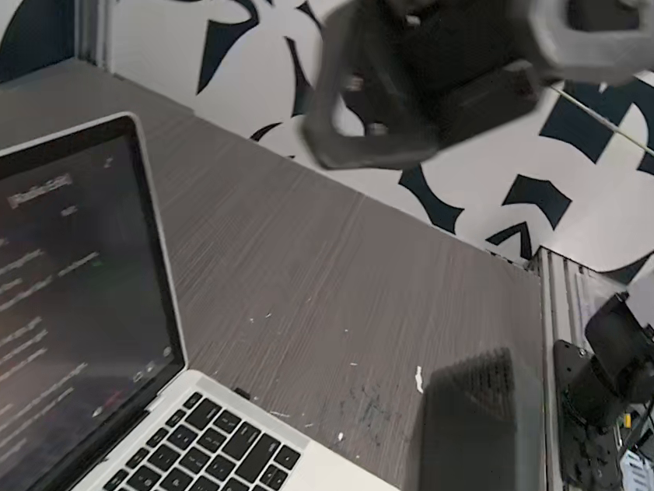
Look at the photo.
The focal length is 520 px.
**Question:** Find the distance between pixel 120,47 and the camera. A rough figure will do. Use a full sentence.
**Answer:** Pixel 120,47 is at a depth of 90 centimetres.

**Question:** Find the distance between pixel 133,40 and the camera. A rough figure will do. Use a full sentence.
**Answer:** Pixel 133,40 is at a depth of 89 centimetres.

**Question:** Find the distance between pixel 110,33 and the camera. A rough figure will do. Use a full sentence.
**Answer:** Pixel 110,33 is at a depth of 88 centimetres.

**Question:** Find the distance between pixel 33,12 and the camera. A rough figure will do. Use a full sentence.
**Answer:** Pixel 33,12 is at a depth of 76 centimetres.

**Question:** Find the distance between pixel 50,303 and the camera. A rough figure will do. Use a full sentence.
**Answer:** Pixel 50,303 is at a depth of 36 centimetres.

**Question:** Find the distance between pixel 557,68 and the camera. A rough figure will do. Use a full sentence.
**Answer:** Pixel 557,68 is at a depth of 13 centimetres.

